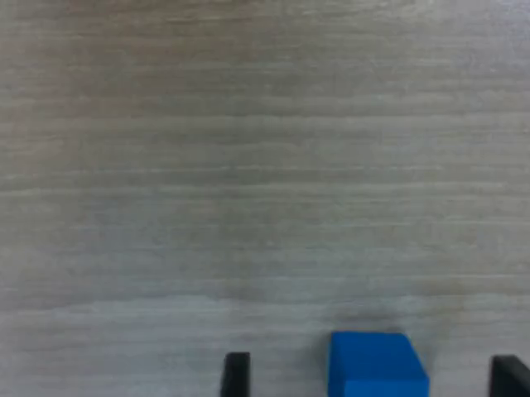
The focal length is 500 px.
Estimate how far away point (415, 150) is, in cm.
15.5
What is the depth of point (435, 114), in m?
0.15
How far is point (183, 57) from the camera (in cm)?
14.7
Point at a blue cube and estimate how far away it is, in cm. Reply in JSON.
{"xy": [373, 364], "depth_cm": 15.5}
